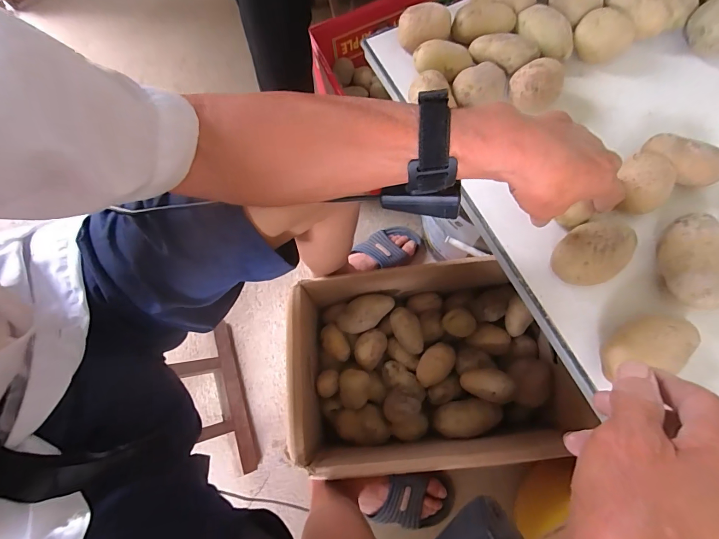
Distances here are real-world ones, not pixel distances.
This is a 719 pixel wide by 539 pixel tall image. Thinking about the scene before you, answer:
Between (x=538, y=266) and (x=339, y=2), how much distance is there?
0.98m

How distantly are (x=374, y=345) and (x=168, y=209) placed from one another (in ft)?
1.30

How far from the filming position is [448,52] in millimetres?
445

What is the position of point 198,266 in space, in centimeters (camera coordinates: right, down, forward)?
(-16.2, -0.3, 36.9)

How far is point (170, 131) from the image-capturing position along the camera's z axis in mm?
239

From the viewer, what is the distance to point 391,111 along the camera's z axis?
0.27 m

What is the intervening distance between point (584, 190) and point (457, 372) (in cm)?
41.1

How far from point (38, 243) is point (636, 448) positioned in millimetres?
531

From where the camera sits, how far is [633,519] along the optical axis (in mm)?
158

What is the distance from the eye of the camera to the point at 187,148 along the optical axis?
0.836ft

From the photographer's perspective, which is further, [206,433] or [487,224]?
[206,433]

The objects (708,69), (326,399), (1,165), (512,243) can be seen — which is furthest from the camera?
(326,399)

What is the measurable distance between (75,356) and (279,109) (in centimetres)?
30.2

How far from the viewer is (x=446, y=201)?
0.32m

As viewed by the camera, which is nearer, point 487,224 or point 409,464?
point 487,224

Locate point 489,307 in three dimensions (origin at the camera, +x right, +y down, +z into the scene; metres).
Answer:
(0.229, 0.067, 0.644)

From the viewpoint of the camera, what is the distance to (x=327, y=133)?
0.835ft

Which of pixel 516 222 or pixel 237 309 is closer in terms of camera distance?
pixel 516 222

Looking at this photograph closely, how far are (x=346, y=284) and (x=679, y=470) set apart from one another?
1.514 feet

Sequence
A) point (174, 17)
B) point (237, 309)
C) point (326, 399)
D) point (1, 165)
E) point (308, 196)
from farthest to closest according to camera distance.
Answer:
1. point (174, 17)
2. point (237, 309)
3. point (326, 399)
4. point (308, 196)
5. point (1, 165)

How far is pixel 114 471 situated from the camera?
0.34 meters

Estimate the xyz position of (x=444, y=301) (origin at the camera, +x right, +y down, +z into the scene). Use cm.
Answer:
(16.0, 6.0, 69.2)

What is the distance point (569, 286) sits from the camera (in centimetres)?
38.5
